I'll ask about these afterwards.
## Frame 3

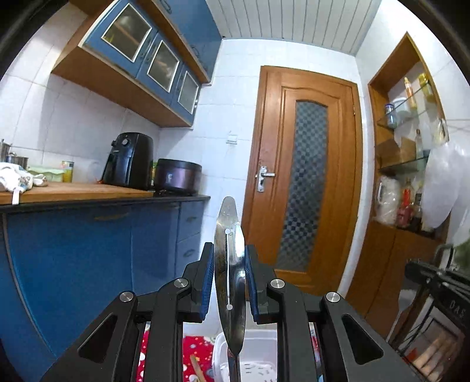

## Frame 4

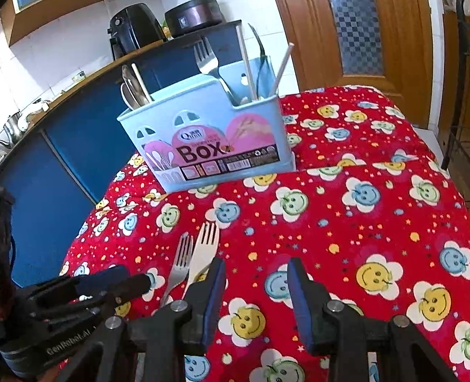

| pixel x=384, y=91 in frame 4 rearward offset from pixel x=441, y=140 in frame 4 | 186 mm |
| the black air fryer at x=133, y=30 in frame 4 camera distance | 766 mm |
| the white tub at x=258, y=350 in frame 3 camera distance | 233 mm |
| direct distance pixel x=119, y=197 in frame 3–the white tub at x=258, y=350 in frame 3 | 546 mm |
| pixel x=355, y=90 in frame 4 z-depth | 365 mm |
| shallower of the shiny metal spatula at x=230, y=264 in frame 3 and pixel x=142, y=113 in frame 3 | the shiny metal spatula at x=230, y=264 in frame 3 |
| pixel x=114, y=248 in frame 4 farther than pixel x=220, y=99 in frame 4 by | 68 mm |
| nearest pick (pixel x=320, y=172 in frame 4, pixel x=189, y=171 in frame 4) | pixel x=320, y=172 in frame 4 |
